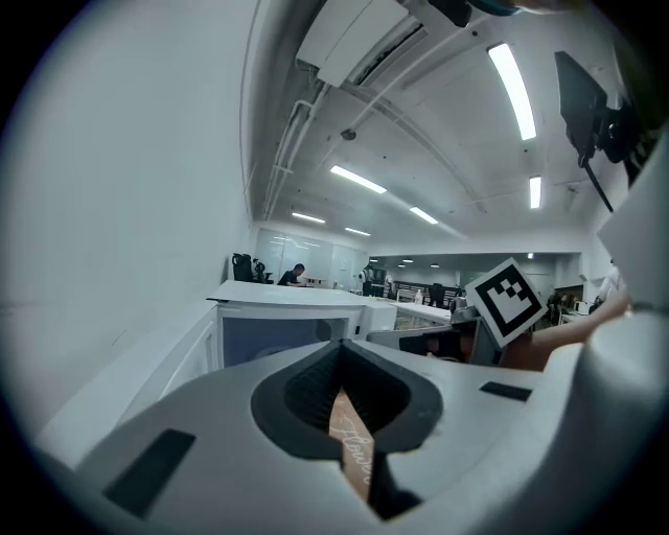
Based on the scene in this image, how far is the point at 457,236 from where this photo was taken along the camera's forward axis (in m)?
4.45

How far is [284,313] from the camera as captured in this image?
0.30m

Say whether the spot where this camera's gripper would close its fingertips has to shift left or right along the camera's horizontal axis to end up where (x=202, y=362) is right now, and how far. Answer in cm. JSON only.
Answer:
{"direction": "left", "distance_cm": 20.1}

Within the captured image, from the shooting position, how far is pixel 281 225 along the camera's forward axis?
5009 millimetres

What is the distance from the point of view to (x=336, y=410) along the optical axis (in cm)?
30.3

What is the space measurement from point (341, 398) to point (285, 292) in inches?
13.08

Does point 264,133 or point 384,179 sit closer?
point 264,133

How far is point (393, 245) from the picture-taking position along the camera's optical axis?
545.0cm

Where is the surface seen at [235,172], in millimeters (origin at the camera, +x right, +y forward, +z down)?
(-1053, 1342, -969)

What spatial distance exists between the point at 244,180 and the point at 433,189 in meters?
4.16

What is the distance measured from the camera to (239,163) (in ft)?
4.53

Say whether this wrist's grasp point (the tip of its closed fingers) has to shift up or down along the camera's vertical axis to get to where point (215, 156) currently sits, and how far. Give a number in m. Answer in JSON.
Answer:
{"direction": "up", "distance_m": 0.758}

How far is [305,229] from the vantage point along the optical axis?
5.30 m

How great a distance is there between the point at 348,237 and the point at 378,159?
10.548 ft

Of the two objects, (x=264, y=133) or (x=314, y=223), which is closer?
(x=264, y=133)

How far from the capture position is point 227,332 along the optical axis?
0.28 metres

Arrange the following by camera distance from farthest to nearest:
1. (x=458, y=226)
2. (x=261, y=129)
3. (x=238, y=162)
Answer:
(x=458, y=226) > (x=261, y=129) > (x=238, y=162)

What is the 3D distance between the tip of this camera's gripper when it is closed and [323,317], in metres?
0.24

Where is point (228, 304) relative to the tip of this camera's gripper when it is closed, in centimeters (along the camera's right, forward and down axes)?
(-19.9, 13.3, 1.6)

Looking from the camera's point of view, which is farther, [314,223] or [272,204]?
[314,223]

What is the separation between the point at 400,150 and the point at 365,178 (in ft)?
3.25

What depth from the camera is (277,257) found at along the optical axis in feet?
16.25

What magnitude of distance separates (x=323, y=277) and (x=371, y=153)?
3.98m

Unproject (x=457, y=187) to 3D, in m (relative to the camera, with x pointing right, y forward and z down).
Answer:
(2.913, 3.044, -1.894)

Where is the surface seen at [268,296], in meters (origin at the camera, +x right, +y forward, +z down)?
(-0.155, 0.336, 0.069)

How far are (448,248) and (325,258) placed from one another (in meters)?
4.19

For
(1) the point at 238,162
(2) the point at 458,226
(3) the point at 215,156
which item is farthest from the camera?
(2) the point at 458,226
